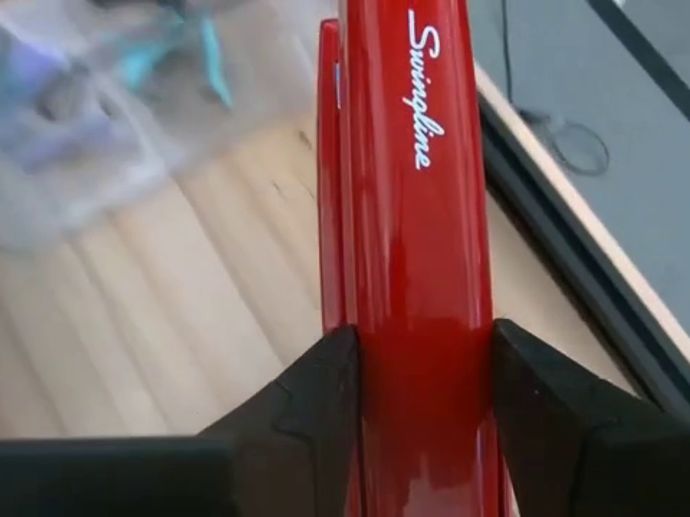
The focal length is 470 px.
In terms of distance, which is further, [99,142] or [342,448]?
[99,142]

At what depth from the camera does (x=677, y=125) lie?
46.13 inches

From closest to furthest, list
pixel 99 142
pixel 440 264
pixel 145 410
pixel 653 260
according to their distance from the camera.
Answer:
pixel 440 264, pixel 145 410, pixel 99 142, pixel 653 260

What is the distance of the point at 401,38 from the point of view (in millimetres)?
102

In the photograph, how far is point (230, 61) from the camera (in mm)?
250

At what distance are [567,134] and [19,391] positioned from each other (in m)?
1.258

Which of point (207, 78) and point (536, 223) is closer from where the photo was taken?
point (536, 223)

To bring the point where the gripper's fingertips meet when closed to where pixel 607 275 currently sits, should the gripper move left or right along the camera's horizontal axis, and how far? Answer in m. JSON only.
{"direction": "right", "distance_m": 0.103}

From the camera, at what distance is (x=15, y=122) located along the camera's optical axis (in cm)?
22.4

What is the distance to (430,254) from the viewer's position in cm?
9.7

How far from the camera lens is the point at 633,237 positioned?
3.630 feet

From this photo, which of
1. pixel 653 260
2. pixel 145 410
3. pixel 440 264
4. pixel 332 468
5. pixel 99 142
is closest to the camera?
pixel 332 468

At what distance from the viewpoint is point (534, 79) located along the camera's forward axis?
3.958 feet

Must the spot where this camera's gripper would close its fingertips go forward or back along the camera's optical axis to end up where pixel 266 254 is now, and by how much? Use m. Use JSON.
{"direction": "forward", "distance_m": 0.117}

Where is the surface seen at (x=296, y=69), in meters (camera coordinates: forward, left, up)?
(0.250, 0.025, 0.101)

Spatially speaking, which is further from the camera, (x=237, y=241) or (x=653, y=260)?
(x=653, y=260)

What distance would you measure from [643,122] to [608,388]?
4.550 feet

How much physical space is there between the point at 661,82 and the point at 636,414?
1495 millimetres

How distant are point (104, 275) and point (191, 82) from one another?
106mm

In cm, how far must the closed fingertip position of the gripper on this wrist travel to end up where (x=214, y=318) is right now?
13.3

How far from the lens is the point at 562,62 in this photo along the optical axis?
1.214m

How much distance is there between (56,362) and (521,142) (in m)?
0.234

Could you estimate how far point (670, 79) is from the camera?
3.957ft

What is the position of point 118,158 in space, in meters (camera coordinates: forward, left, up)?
(0.236, 0.111, 0.049)

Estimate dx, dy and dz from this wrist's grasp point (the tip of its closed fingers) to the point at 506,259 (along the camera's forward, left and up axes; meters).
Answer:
(0.118, -0.062, 0.019)

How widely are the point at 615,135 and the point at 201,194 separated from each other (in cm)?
125.2

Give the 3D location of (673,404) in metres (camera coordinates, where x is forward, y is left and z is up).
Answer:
(0.193, -0.145, -0.064)
